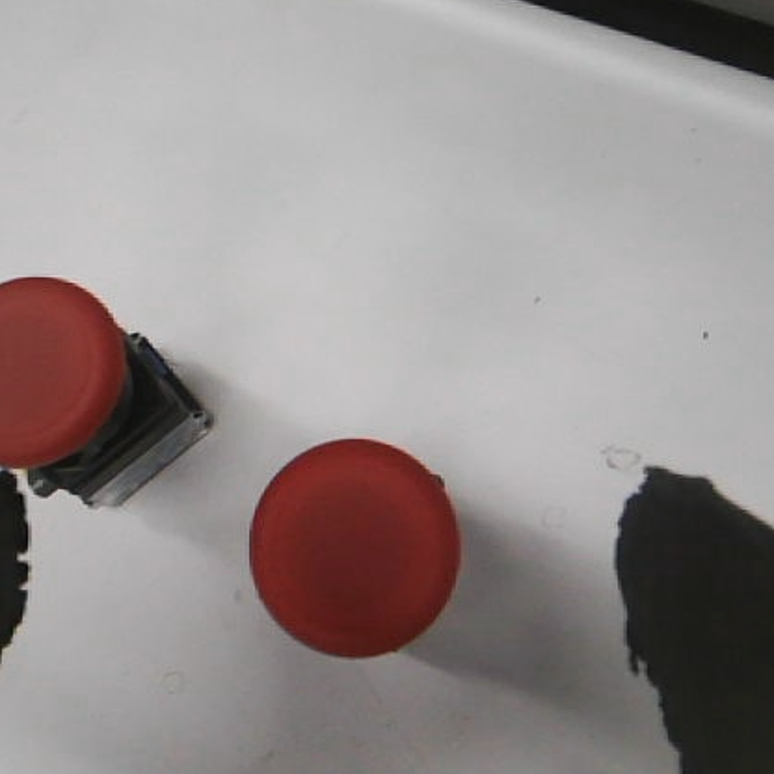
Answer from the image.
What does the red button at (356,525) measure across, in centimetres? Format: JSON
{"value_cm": 3.8}

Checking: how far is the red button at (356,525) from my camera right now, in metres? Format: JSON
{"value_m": 0.167}

